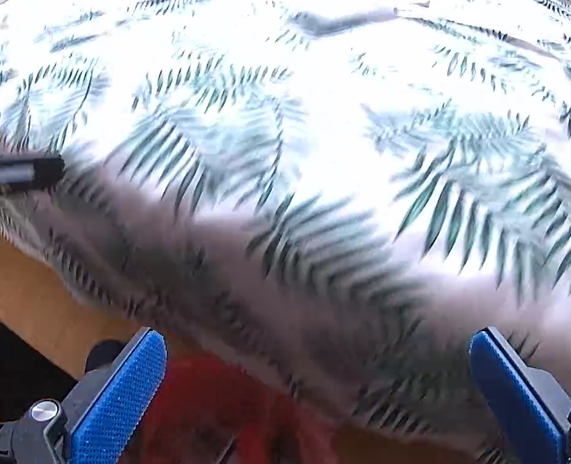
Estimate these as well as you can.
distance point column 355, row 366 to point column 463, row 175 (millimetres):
147
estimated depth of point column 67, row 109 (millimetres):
312
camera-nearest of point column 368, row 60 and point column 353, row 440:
point column 368, row 60
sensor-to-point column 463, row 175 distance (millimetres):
234
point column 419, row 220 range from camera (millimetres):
214
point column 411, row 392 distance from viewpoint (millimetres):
239
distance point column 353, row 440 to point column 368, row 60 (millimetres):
627
